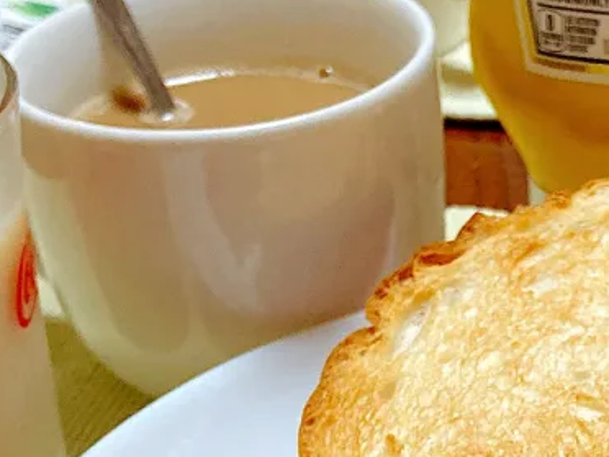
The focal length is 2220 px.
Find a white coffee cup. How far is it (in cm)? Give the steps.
Location: (230, 190)
Opposite edges: (49, 279), (433, 46)
Size in the image = √((433 - 49)² + (279 - 46)²) = 449 px
Real size ≈ 9.8 cm
Distance = focal length × real size / size in the image = 2220 × 9.8 / 449 = 48.5 cm
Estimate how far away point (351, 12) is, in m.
0.52
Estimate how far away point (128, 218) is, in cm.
47.4
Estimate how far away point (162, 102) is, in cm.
50.7
